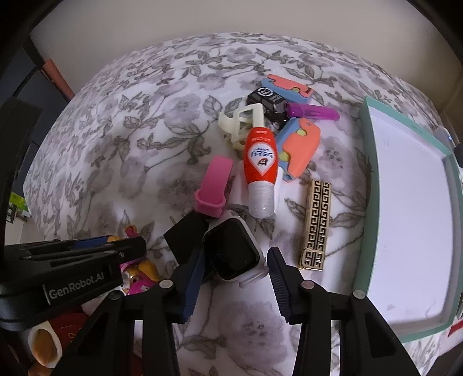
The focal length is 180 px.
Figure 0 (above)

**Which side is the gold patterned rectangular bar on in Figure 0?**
right

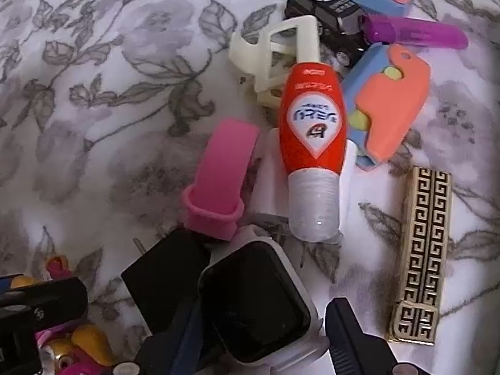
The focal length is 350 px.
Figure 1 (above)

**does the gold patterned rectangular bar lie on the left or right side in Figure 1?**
right

